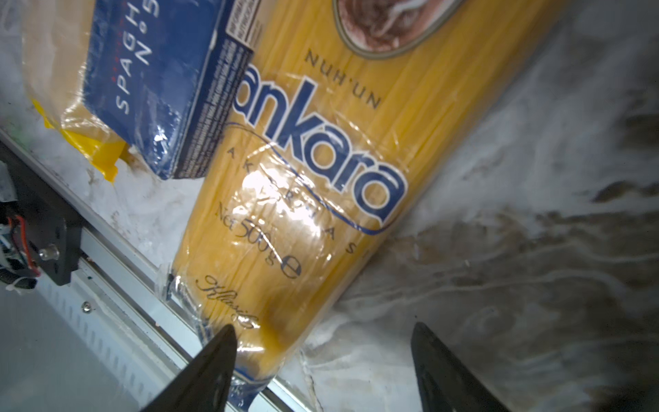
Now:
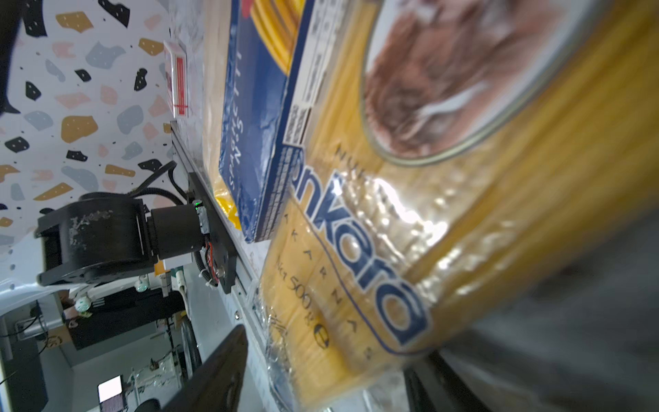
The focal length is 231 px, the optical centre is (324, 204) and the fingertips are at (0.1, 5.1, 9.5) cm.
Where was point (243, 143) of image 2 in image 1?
[157, 32]
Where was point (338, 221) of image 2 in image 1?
[308, 132]
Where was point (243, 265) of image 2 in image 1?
[97, 236]
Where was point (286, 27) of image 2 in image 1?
out of view
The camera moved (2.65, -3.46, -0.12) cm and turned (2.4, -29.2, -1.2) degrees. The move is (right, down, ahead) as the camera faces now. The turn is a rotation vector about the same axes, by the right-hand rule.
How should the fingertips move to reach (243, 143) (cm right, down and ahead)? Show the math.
In image 1: (157, 32)
Lens distortion: small
Without the rotation = (157, 32) rotated by (-2.4, 29.2, 1.2) degrees = (302, 74)
Disparity in y = 74 - 143 = -69 px
Pixels from centre = 74 - 204 = -130 px
Depth = (focal length × move down - pixels from centre × move ahead) / disparity = (231 × (-3.46) - (-130) × (-0.12)) / (-69) = (-799.26 - 15.6) / (-69) = -814.86 / (-69) = 11.8 cm
Right of the camera ≈ -4.1 cm
Down from the camera ≈ -2.9 cm
Offset = (right, down, depth) - fingertips = (-4.1, -2.9, 11.8) - (0.1, 5.1, 9.5) = (-4.2, -8.0, 2.3) cm
If I closed now, would that point be between the fingertips? no
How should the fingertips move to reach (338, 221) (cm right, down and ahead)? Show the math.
In image 1: (308, 132)
Lens distortion: small, but non-square pixels can throw off triangulation
Depth ≈ 8.0 cm
Right of the camera = (x - centre x) × depth / focal length = (338 - 324) × 8.0 / 231 = 0.5 cm
Down from the camera = (y - centre y) × depth / focal length = (221 - 204) × 8.0 / 231 = 0.6 cm
Offset = (right, down, depth) - fingertips = (0.5, 0.6, 8.0) - (0.1, 5.1, 9.5) = (0.4, -4.5, -1.5) cm
If I closed now, would that point be between the fingertips? no
